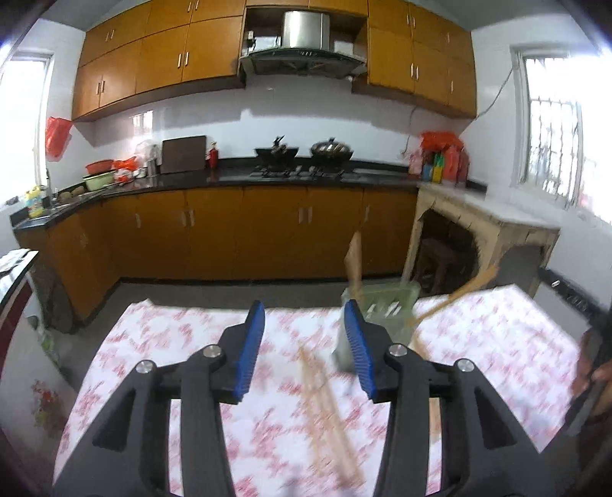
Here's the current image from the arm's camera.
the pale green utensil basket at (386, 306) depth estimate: 378 millimetres.
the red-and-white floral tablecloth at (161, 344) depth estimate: 379 millimetres.
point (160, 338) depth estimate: 392 millimetres.
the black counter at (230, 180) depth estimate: 1352 millimetres.
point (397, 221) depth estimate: 1581 millimetres.
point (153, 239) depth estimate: 1406 millimetres.
